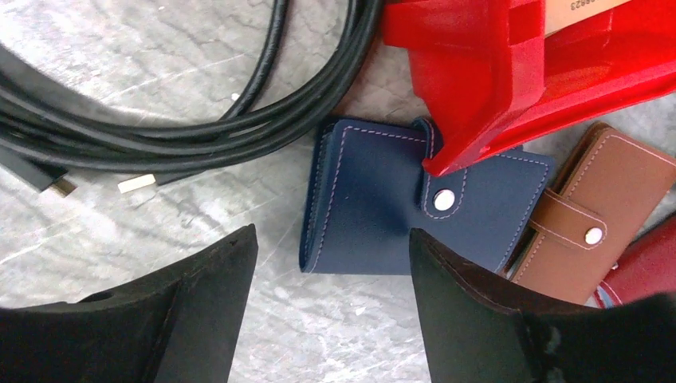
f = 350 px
range to the brown wallet at (615, 179) from gripper tips (mm):
153
the card holder at (376, 197) lateral displacement (mm; use signs: + is right):
19
fingertip plane to the card holder at (376, 197) (mm):
10
